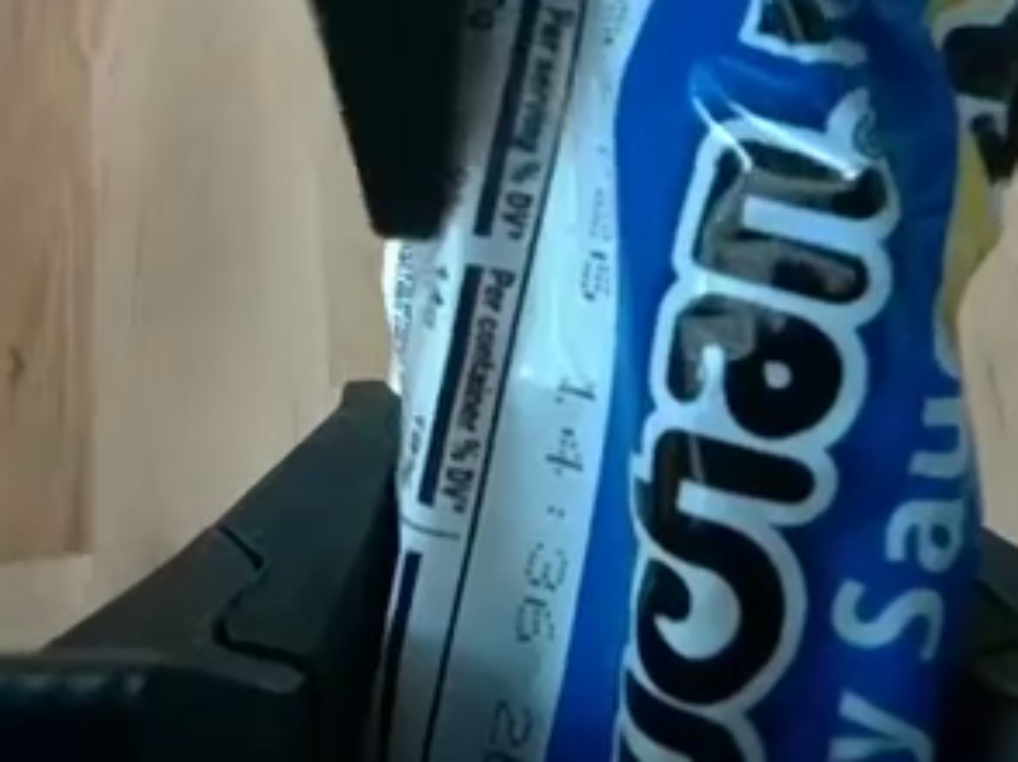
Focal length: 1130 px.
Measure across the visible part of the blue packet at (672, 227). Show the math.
Real size ≈ 2.7 cm
Edge pixels: (455, 198), (970, 267)
Size in pixels = sqrt((970 - 455)^2 + (267 - 198)^2) = 520 px
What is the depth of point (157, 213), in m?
0.221
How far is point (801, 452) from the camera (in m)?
0.054
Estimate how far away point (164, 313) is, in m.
0.213
